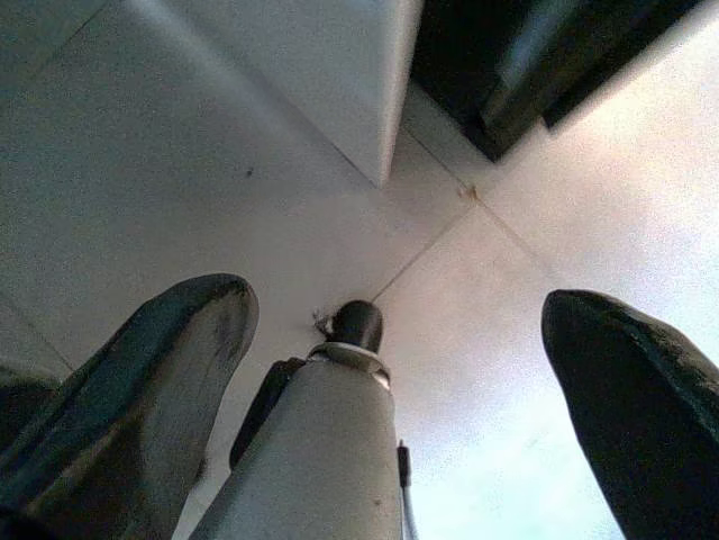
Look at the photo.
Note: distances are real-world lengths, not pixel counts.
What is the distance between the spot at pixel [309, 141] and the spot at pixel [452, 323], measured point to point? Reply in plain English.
The 3D distance between the spot at pixel [309, 141] and the spot at pixel [452, 323] comes to 316 mm.
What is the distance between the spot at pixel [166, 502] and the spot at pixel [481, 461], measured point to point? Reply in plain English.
The 3D distance between the spot at pixel [166, 502] and the spot at pixel [481, 461] comes to 631 mm.
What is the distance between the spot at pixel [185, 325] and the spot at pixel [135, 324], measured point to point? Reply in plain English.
The 3D distance between the spot at pixel [185, 325] and the spot at pixel [135, 324] comes to 8 mm.
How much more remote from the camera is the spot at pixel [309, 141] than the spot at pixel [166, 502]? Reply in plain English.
The depth of the spot at pixel [309, 141] exceeds that of the spot at pixel [166, 502] by 547 mm.
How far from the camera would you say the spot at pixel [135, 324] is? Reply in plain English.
The distance from the camera to the spot at pixel [135, 324] is 71 mm.
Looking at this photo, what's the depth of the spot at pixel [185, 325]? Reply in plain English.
Relative to the camera, the spot at pixel [185, 325] sits at a depth of 73 mm.
